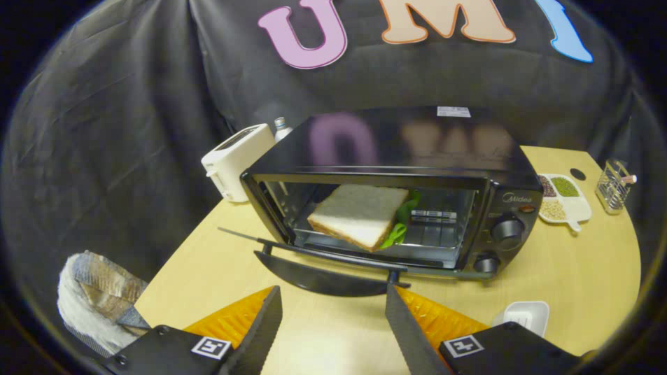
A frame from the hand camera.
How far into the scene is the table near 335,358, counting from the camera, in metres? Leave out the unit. 0.214
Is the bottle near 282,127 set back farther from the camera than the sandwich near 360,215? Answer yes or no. yes
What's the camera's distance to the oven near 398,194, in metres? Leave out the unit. 0.284
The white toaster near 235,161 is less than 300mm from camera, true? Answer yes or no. no
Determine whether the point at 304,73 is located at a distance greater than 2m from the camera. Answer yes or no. no
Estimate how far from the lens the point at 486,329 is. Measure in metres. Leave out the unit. 0.060
